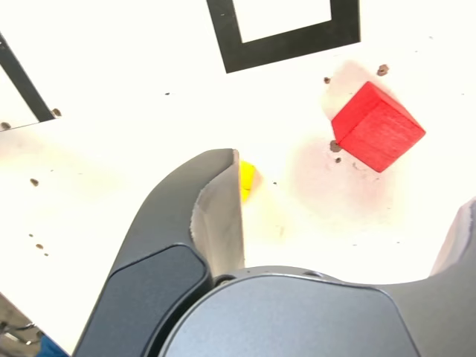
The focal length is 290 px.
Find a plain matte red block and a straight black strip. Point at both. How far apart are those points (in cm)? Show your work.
Plain matte red block: pixel (375, 129), depth ~ 18.8 cm
Straight black strip: pixel (35, 100), depth ~ 26.1 cm
Offset across the image ~ 27.6 cm
Depth offset = 26.1 - 18.8 = 7.3 cm
Distance = sqrt(offset across the image**2 + depth offset**2) = sqrt(27.6**2 + 7.3**2) = 28.5 cm
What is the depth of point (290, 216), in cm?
29.3
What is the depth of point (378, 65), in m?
0.205
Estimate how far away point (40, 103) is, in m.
0.263
